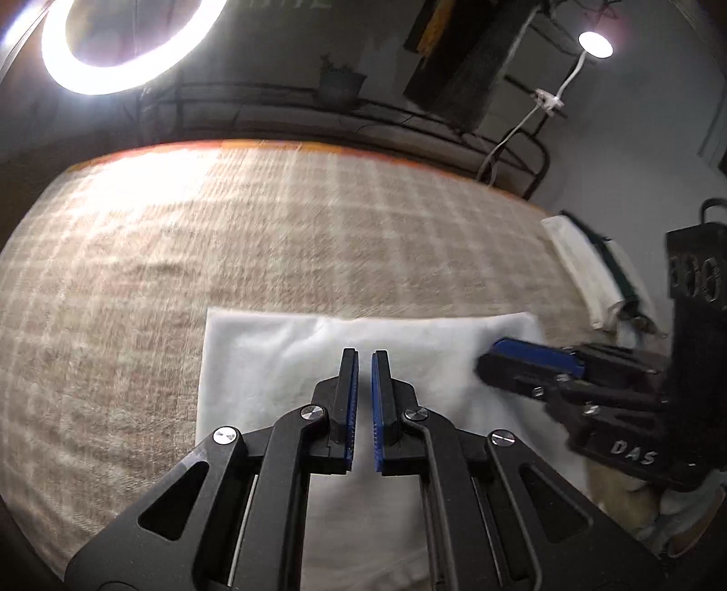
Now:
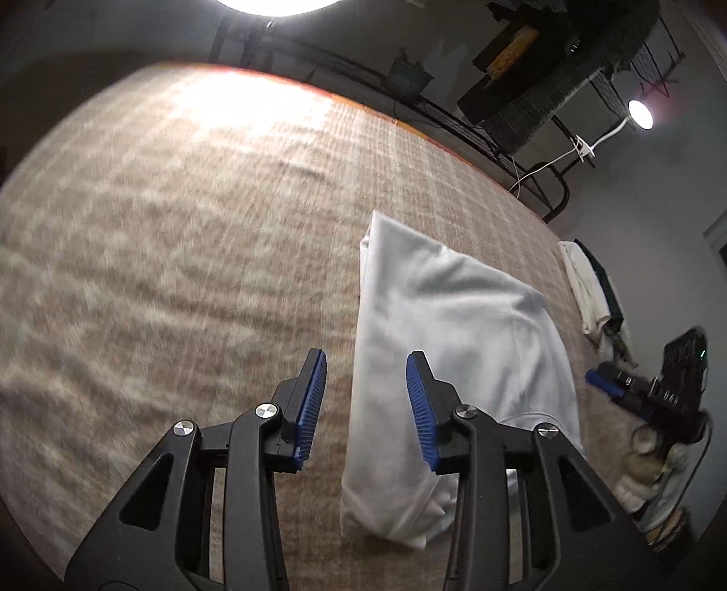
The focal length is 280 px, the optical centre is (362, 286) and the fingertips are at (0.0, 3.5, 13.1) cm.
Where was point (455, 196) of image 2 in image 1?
[374, 218]
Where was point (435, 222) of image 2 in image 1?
[332, 272]
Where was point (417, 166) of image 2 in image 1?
[316, 197]
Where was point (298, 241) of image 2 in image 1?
[149, 365]
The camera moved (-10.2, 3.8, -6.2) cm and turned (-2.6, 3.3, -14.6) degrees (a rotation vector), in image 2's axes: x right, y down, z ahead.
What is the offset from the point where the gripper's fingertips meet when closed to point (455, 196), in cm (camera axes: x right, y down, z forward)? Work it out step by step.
In image 1: (374, 218)
Lens distortion: too large to triangulate
Estimated depth ~ 31.9 cm
Right of the camera ~ 11.5 cm
Down from the camera ~ -11.2 cm
From the fingertips = (right, down, depth) - fingertips = (11.5, -11.2, 31.9) - (0.0, 3.5, 13.1) = (11.5, -14.7, 18.8) cm
Would the fingertips close on that exact spot? no
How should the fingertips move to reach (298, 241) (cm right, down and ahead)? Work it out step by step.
In image 1: (149, 365)
Lens distortion: too large to triangulate
Estimated depth ~ 18.5 cm
Right of the camera ~ -4.4 cm
Down from the camera ~ -3.1 cm
From the fingertips = (right, down, depth) - fingertips = (-4.4, -3.1, 18.5) - (0.0, 3.5, 13.1) = (-4.4, -6.6, 5.4) cm
Would the fingertips close on that exact spot? no
